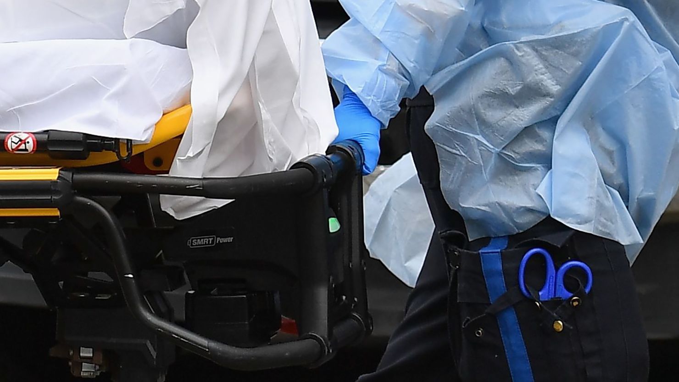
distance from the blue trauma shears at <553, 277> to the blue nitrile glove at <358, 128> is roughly 0.3 m
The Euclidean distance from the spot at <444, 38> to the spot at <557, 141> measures 0.2 m.
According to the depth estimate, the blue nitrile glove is 1.5 m from the camera.
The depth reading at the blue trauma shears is 1.5 m.
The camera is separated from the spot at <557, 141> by 1.5 m.
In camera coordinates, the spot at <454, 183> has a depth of 1.6 m.
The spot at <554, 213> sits 1.5 m from the camera.
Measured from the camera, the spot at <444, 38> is 1.5 m away.
